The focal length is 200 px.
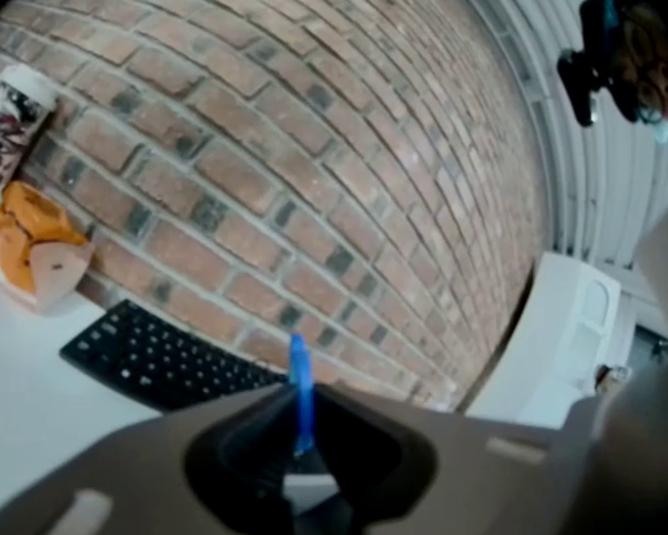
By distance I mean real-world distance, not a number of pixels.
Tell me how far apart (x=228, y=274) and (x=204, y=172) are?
13.1cm

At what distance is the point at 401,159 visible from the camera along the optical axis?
339mm

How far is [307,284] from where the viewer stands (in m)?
0.291

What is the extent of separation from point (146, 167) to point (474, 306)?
0.857m

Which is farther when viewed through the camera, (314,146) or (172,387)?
(314,146)

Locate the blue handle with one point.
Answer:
(300, 391)

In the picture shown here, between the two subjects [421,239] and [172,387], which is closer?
[172,387]

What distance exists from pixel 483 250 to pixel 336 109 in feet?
1.887

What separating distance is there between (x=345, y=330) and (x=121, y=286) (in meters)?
0.350

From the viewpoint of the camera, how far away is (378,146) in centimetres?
31.1

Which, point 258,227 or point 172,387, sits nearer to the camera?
point 172,387

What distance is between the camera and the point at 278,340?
285 mm

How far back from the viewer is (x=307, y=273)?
288mm

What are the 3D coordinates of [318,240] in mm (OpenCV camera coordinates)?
(-22, -39, 287)

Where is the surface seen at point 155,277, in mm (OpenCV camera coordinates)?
(-216, 8, 185)

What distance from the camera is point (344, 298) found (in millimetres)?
331

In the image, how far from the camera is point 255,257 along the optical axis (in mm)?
247

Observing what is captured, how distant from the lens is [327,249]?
0.298 m
